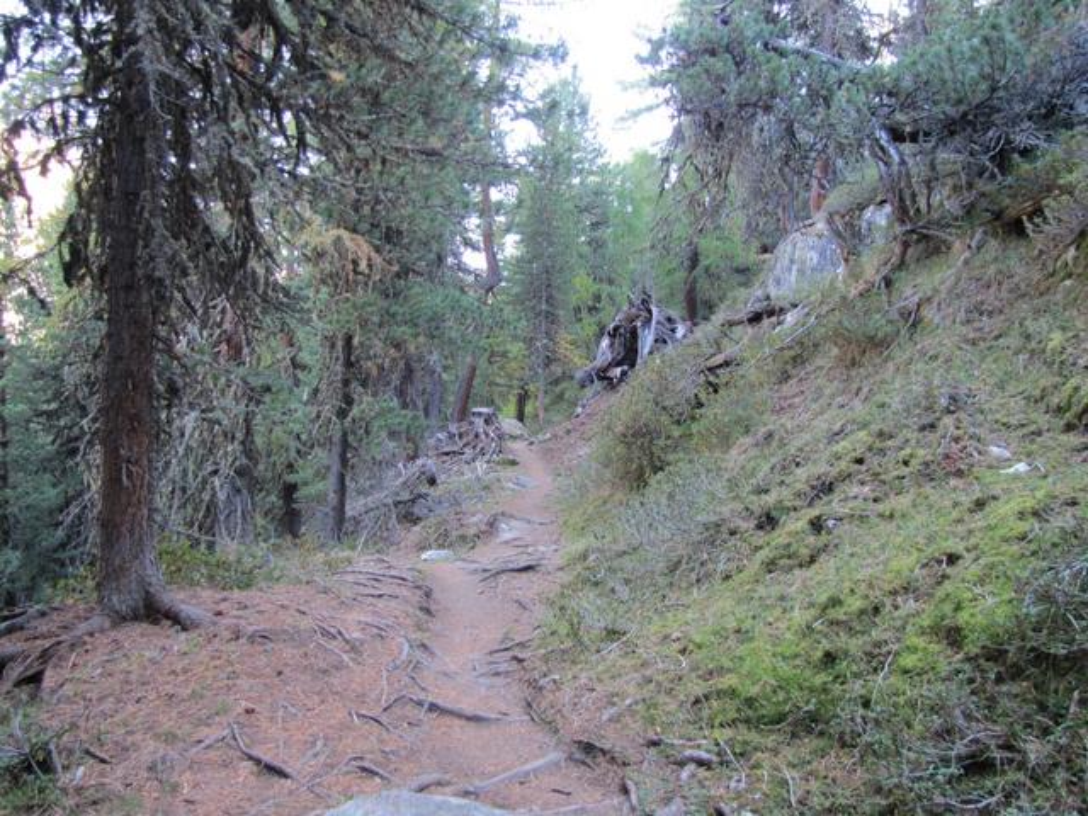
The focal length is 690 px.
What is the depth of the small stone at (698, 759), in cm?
352.3
